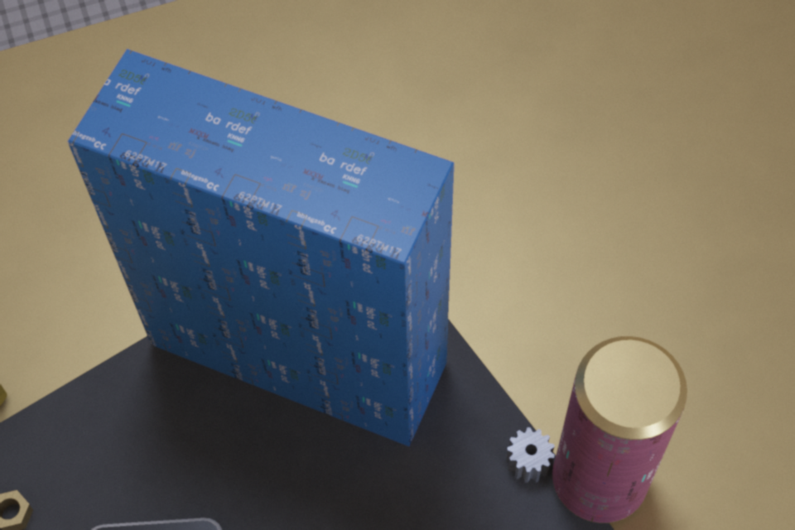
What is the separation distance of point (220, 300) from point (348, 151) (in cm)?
13.4

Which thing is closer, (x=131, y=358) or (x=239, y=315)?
(x=239, y=315)

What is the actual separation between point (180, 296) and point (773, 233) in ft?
1.197

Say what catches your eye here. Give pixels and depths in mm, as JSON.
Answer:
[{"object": "nut", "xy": [22, 514], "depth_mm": 745}, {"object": "can", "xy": [617, 427], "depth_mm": 633}]

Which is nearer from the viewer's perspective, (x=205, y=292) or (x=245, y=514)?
(x=205, y=292)

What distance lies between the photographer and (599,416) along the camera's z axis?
2.084 feet

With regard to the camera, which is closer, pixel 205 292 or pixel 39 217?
pixel 205 292

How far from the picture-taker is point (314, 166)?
60.5 cm

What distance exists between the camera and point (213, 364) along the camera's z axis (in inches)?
31.03

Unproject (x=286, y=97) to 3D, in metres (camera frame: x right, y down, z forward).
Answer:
(-0.072, -0.109, 0.888)

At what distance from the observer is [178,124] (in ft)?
2.022

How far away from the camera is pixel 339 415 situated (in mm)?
774

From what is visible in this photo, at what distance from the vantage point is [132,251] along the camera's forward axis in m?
0.692

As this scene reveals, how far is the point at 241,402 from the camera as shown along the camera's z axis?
2.576 feet

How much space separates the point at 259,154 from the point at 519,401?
254 millimetres

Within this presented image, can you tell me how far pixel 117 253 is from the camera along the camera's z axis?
0.704 meters

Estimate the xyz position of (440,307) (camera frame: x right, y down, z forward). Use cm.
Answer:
(2.3, 2.2, 70.7)

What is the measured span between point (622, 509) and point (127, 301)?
316mm
